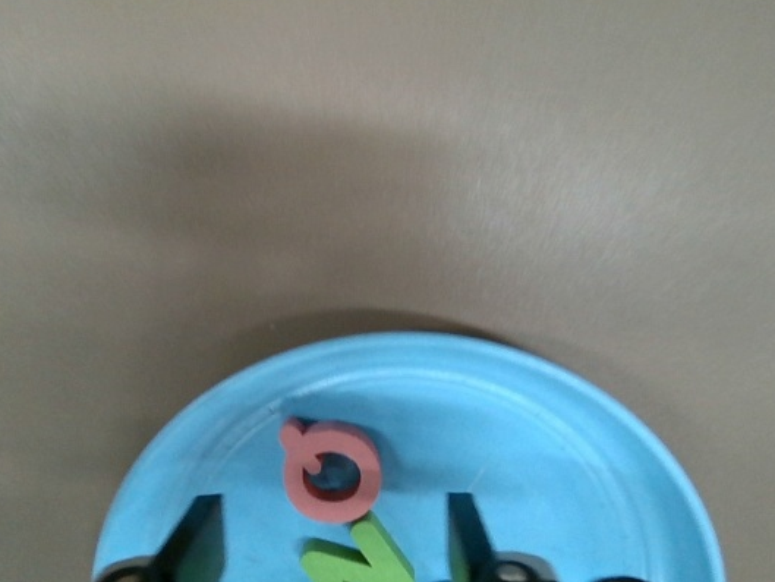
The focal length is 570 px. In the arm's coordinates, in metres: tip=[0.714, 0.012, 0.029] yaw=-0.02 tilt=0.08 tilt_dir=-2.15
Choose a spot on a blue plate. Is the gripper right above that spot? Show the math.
Blue plate: pixel (602, 441)
Going straight down, the gripper lands at: (341, 478)
Gap right in the picture ≈ 0.083 m
Gap up in the picture ≈ 0.016 m
Picture right, in the arm's axes = (cos(yaw), sin(yaw)) = (cos(-0.02), sin(-0.02)) = (1.000, -0.020)
Picture up, in the arm's axes = (-sin(yaw), cos(yaw)) = (0.020, 1.000)
Move = gap right * picture right + gap up * picture up = 0.083 * (1.000, -0.020) + 0.016 * (0.020, 1.000) = (0.083, 0.014) m
New position = tip + move = (0.714, 0.012) + (0.083, 0.014) = (0.797, 0.026) m
Distance to move = sqrt(0.083^2 + 0.014^2) = 0.084 m
Lined up (within 0.02 m)? 0.084 >= 0.02, so no
